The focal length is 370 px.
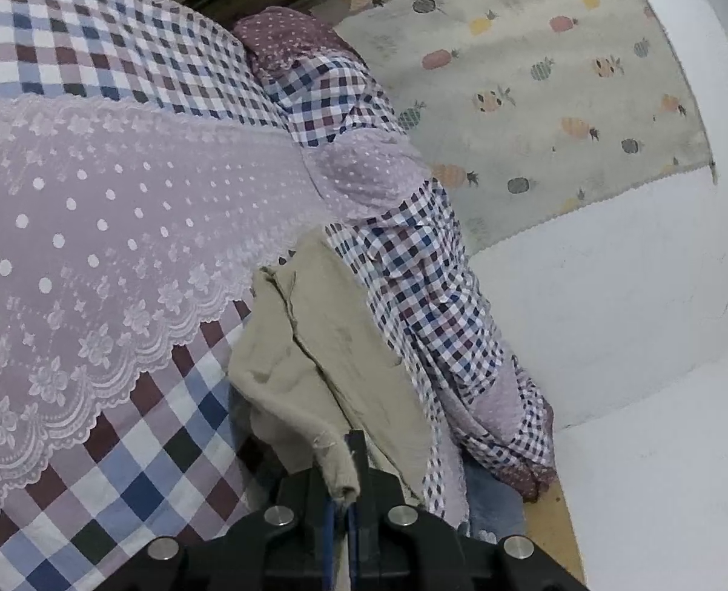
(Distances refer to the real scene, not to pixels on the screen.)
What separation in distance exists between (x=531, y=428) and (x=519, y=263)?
0.67 m

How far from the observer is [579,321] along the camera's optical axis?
152.9cm

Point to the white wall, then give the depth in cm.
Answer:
[616, 313], 148.9 cm

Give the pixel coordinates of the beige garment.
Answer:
[310, 350]

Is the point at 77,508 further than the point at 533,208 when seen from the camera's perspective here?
No

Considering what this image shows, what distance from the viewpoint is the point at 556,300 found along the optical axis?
151.2 centimetres

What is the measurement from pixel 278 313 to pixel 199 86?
38.2 cm

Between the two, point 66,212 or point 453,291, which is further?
point 453,291

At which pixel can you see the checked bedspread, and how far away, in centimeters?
[149,483], 19.1 centimeters

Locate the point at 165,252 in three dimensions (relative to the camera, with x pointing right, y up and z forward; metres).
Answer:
(-0.159, 0.039, 0.272)

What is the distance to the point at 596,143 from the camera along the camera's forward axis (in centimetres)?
124.9

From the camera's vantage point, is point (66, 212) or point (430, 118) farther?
point (430, 118)

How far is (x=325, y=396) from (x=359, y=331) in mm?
227

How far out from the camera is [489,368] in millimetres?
1138

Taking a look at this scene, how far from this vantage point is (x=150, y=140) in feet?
0.99

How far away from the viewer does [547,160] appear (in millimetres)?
1316

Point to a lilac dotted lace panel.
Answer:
(40, 241)

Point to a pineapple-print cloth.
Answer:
(537, 83)

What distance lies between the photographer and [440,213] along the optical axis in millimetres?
1097

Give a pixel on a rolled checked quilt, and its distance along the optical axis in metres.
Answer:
[440, 313], 1.052 metres

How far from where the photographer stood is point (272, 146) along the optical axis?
66.5cm

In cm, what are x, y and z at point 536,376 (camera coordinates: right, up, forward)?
(84.1, -36.5, 164.5)

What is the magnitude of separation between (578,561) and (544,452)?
483 millimetres
